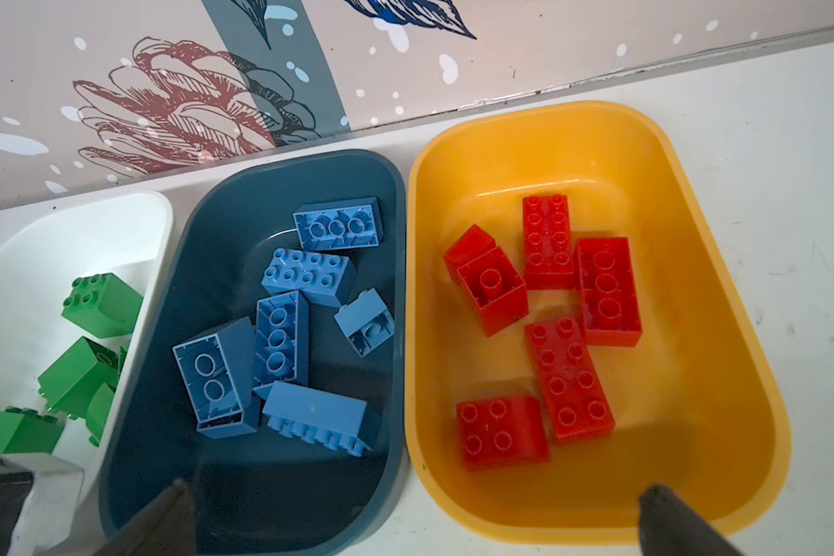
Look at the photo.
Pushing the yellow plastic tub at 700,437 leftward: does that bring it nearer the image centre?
yes
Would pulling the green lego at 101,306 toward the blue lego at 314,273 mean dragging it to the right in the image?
yes
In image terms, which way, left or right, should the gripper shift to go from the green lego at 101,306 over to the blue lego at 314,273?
right
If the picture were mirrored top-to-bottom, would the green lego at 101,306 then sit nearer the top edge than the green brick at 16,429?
no
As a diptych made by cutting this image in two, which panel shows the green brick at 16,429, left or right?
left
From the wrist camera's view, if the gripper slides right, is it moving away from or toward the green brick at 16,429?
away from
